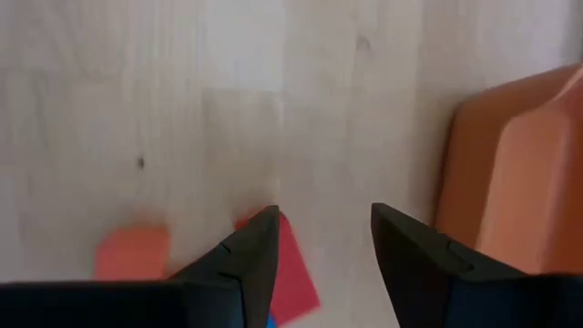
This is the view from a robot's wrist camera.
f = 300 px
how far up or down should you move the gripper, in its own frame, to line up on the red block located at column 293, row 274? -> 62 mm down
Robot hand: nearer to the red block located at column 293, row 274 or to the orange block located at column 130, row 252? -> red block
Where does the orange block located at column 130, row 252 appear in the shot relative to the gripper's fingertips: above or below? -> below
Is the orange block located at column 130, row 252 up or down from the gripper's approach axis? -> down
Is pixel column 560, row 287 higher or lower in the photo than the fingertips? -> lower
